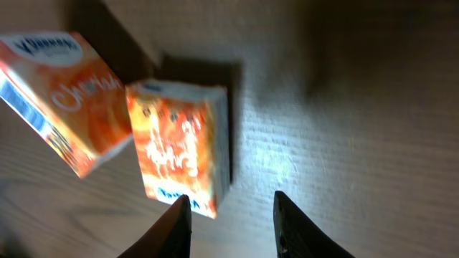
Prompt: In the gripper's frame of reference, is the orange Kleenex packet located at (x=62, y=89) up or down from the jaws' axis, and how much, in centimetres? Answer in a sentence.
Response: The vertical component of the orange Kleenex packet located at (x=62, y=89)'s offset from the gripper axis, in the wrist image, is 4.1 cm up.

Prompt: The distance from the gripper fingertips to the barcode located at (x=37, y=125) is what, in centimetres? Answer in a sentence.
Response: From the end effector fingertips to the barcode located at (x=37, y=125) it is 10.1 cm.

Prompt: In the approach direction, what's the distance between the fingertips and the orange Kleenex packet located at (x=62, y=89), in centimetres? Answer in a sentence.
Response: Counting only the direction the gripper points, the orange Kleenex packet located at (x=62, y=89) is ahead of the jaw tips by 4.0 cm.

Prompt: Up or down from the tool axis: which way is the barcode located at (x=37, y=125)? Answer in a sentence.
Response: To aim directly at the barcode located at (x=37, y=125), the end effector must shift, in its own frame, up.

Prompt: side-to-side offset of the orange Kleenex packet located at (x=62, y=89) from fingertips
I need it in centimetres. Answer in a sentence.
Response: Compared with the fingertips, the orange Kleenex packet located at (x=62, y=89) sits off to the side by 8.2 cm left.

